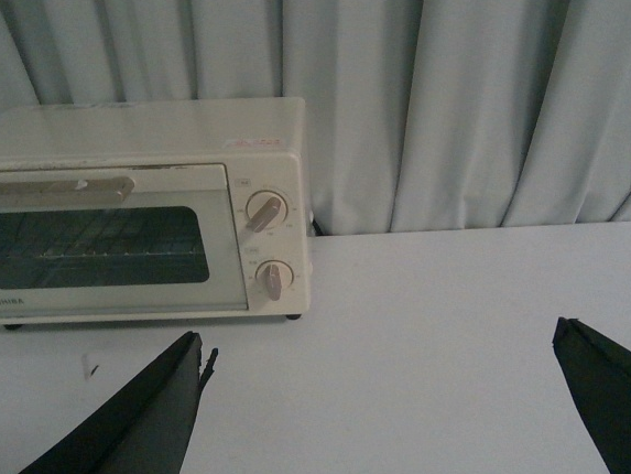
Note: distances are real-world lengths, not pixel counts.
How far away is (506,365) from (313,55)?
393 mm

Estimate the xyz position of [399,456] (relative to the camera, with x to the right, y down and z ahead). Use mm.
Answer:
(68, 177, 350)

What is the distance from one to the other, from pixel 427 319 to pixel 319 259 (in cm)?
17.4

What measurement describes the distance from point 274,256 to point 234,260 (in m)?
0.040

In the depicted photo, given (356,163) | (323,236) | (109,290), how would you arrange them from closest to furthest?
(109,290) → (356,163) → (323,236)

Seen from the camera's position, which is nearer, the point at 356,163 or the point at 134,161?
the point at 134,161

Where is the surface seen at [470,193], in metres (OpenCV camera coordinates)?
(0.220, -0.062, 0.615)

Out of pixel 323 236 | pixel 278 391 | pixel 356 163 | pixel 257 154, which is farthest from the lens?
pixel 323 236

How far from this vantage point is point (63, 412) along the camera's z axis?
40.0 cm

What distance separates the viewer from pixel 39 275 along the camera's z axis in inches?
17.22

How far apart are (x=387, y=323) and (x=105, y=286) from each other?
11.74 inches

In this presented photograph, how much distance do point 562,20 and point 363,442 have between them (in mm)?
501

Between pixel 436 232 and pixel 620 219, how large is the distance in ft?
0.933

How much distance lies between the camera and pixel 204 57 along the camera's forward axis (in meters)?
0.504

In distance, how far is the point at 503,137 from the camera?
1.869 feet

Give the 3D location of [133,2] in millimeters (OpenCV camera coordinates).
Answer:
(-198, -255, 478)

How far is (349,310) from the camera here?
50.7cm

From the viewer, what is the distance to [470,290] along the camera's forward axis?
0.529m

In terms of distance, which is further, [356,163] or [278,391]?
[356,163]

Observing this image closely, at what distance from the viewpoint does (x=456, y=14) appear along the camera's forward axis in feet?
1.545

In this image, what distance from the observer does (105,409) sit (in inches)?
2.94

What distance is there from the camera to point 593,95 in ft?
1.698

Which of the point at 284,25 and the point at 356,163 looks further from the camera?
the point at 356,163
